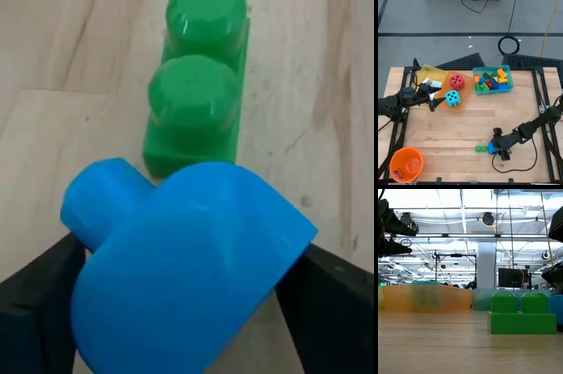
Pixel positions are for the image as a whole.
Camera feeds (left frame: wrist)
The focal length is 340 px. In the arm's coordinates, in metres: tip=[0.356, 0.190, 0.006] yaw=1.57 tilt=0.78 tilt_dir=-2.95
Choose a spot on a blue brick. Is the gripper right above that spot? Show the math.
Blue brick: pixel (182, 264)
Where the gripper would land: (178, 246)
Gap right in the picture: about 0.004 m
Gap up in the picture: about -0.014 m
Picture right, in the arm's axes = (cos(yaw), sin(yaw)) = (cos(1.57), sin(1.57)) = (0.001, 1.000)
Picture up, in the arm's axes = (-sin(yaw), cos(yaw)) = (-1.000, 0.001)
Move = gap right * picture right + gap up * picture up = 0.004 * (0.001, 1.000) + (-0.014) * (-1.000, 0.001) = (0.014, 0.004) m
New position = tip + move = (0.356, 0.190) + (0.014, 0.004) = (0.370, 0.194) m
Length of the move = sqrt(0.014^2 + 0.004^2) = 0.015 m
Lined up (within 0.02 m)? 0.015 < 0.02, so yes
